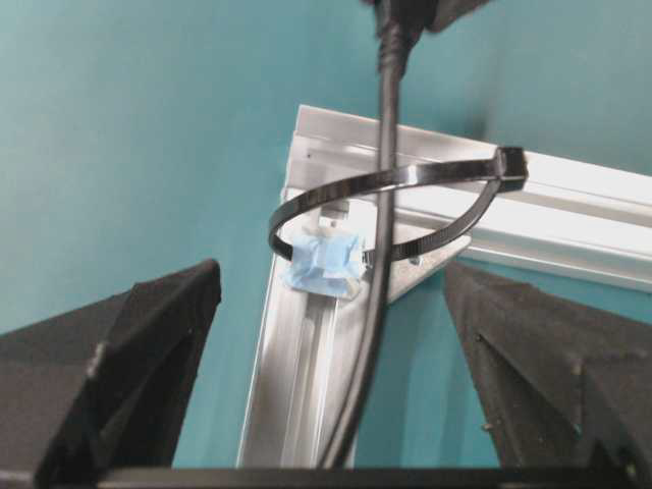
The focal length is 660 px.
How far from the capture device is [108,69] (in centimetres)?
22.7

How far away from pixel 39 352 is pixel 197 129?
13.9 centimetres

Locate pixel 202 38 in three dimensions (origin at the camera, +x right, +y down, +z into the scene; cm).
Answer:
(-4.3, -7.7, 23.6)

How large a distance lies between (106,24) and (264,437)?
154 mm

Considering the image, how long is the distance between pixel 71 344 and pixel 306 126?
118 mm

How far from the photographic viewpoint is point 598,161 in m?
0.247

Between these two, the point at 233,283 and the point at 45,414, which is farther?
the point at 233,283

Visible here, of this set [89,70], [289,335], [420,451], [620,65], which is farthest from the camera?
[620,65]

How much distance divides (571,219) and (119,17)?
168mm

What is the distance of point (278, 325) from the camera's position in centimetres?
18.0

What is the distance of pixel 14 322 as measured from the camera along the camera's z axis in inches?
7.73

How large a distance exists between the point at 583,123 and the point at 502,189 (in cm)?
13.9

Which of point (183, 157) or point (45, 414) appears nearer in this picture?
point (45, 414)

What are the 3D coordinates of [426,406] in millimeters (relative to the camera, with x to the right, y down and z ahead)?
(33, 48, 208)

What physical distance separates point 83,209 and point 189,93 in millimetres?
55

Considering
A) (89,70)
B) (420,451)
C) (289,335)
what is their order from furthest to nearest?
(89,70)
(420,451)
(289,335)

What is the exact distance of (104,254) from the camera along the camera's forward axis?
207mm

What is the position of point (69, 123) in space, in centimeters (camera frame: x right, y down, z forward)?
(-8.3, -4.3, 21.8)

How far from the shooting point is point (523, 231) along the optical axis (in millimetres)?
200

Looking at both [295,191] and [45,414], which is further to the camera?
[295,191]

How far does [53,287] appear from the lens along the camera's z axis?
201mm

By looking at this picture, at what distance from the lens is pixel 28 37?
226 mm

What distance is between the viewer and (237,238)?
0.707ft
